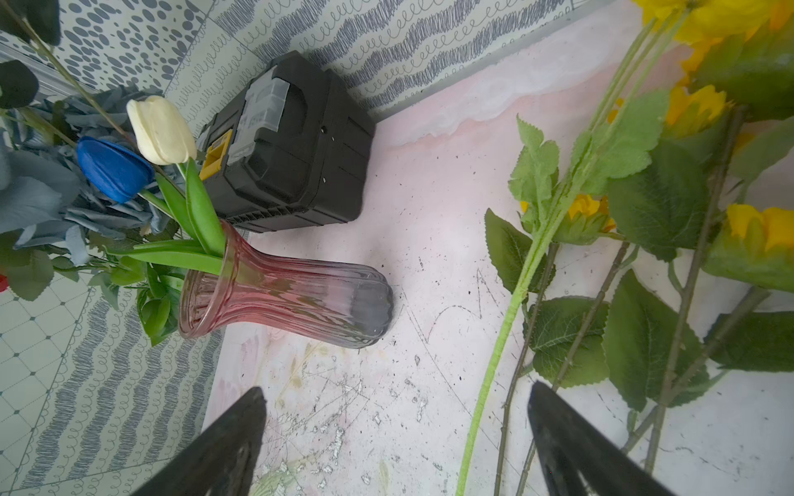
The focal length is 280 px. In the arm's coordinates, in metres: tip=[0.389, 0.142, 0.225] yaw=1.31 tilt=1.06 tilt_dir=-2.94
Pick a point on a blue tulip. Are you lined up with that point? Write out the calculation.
Blue tulip: at (120, 172)
Where the gripper would land if it went straight down: (543, 390)
Error right in the picture ≈ -0.187 m
Error up in the picture ≈ 0.130 m
Picture right, in the arm's axes = (cos(yaw), sin(yaw)) = (cos(1.31), sin(1.31)) = (0.258, 0.966)
Picture up, in the arm's axes = (-sin(yaw), cos(yaw)) = (-0.966, 0.258)
Move = error right × picture right + error up × picture up = -0.187 × (0.258, 0.966) + 0.130 × (-0.966, 0.258) = (-0.174, -0.147) m
Goal = tip + move = (0.389, 0.142) + (-0.174, -0.147) = (0.215, -0.005) m
Length of the move = √((-0.174)² + (-0.147)²) = 0.228 m
Lined up (within 0.02 m)? 0.228 ≥ 0.02, so no
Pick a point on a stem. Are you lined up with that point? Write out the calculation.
Stem: at (536, 308)
Where the gripper would land if it went straight down: (543, 390)
Error right in the picture ≈ 0.011 m (as if seen from straight overhead; perspective puts the point's pixel left of the landing spot)
Error up in the picture ≈ 0.062 m
Picture right, in the arm's axes = (cos(yaw), sin(yaw)) = (cos(1.31), sin(1.31)) = (0.258, 0.966)
Picture up, in the arm's axes = (-sin(yaw), cos(yaw)) = (-0.966, 0.258)
Move = error right × picture right + error up × picture up = 0.011 × (0.258, 0.966) + 0.062 × (-0.966, 0.258) = (-0.057, 0.027) m
Goal = tip + move = (0.389, 0.142) + (-0.057, 0.027) = (0.332, 0.169) m
Length of the move = √((-0.057)² + 0.027²) = 0.063 m
Lined up (within 0.02 m)? 0.063 ≥ 0.02, so no
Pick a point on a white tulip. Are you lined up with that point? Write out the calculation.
White tulip: at (166, 143)
Where the gripper would land if it went straight down: (543, 390)
Error right in the picture ≈ -0.154 m
Error up in the picture ≈ 0.147 m
Picture right, in the arm's axes = (cos(yaw), sin(yaw)) = (cos(1.31), sin(1.31)) = (0.258, 0.966)
Picture up, in the arm's axes = (-sin(yaw), cos(yaw)) = (-0.966, 0.258)
Move = error right × picture right + error up × picture up = -0.154 × (0.258, 0.966) + 0.147 × (-0.966, 0.258) = (-0.182, -0.111) m
Goal = tip + move = (0.389, 0.142) + (-0.182, -0.111) = (0.207, 0.031) m
Length of the move = √((-0.182)² + (-0.111)²) = 0.213 m
Lined up (within 0.02 m)? 0.213 ≥ 0.02, so no
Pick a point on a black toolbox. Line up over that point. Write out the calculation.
Black toolbox: at (285, 178)
Where the gripper would land if it went straight down: (543, 390)
Error right in the picture ≈ -0.231 m
Error up in the picture ≈ 0.231 m
Picture right, in the arm's axes = (cos(yaw), sin(yaw)) = (cos(1.31), sin(1.31)) = (0.258, 0.966)
Picture up, in the arm's axes = (-sin(yaw), cos(yaw)) = (-0.966, 0.258)
Move = error right × picture right + error up × picture up = -0.231 × (0.258, 0.966) + 0.231 × (-0.966, 0.258) = (-0.283, -0.164) m
Goal = tip + move = (0.389, 0.142) + (-0.283, -0.164) = (0.106, -0.022) m
Length of the move = √((-0.283)² + (-0.164)²) = 0.327 m
Lined up before the move (within 0.02 m)? 0.327 ≥ 0.02, so no
